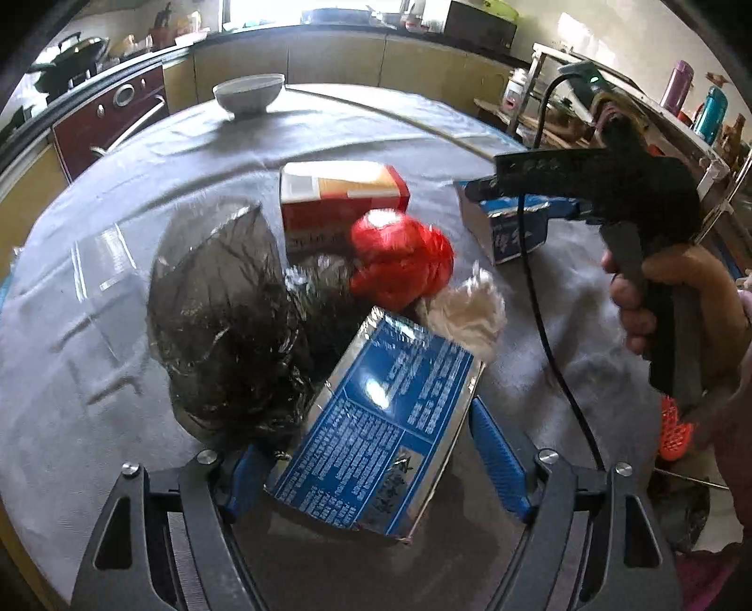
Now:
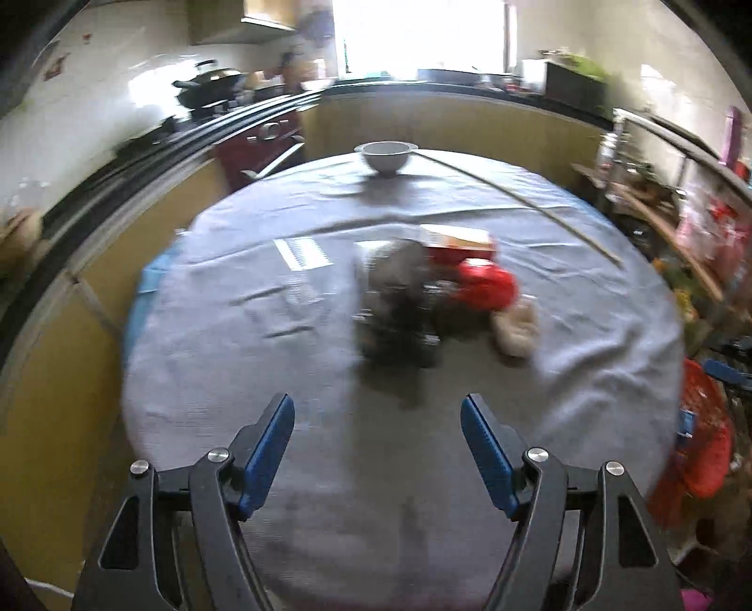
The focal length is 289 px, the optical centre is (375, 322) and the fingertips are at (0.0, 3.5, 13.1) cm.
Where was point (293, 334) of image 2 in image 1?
[114, 393]
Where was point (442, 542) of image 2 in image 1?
out of view
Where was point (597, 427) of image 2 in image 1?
[586, 439]
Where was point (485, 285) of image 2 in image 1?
[402, 260]
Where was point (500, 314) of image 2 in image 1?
[434, 307]
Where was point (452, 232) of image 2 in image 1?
[333, 171]
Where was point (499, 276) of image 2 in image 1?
[423, 240]
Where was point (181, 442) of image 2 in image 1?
out of view
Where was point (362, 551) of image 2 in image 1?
out of view
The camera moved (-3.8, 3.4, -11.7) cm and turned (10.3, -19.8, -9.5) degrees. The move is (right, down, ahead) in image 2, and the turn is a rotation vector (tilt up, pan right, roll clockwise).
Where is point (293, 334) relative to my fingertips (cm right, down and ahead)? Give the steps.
In image 1: (114, 393)
Lens distortion: noticeable, but triangulation still works here
Without the rotation = (114, 393) rotated by (-10.3, 19.8, 9.5) degrees = (240, 400)
Parallax in y = 400 - 334 = 66 px
Pixels from centre = 400 - 322 = 78 px
Depth = (focal length * move down - pixels from centre * move ahead) / parallax = (289 * 3.4 - 78 * (-11.7)) / 66 = (982.6 - (-912.6)) / 66 = 1895.2 / 66 = 28.7 cm
Right of the camera ≈ -8.4 cm
Down from the camera ≈ 1.2 cm
From the fingertips = (right, down, depth) - fingertips = (-8.4, 1.2, 28.7) - (0.0, 3.5, 13.1) = (-8.4, -2.3, 15.6) cm
Between the fingers? no
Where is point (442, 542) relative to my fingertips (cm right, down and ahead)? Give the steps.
In image 1: out of view, so can't triangulate
Depth by eye ≈ 15.0 cm
Right of the camera ≈ 4.5 cm
Down from the camera ≈ 14.9 cm
From the fingertips = (right, down, depth) - fingertips = (4.5, 14.9, 15.0) - (0.0, 3.5, 13.1) = (4.5, 11.4, 1.9) cm
Between the fingers? no
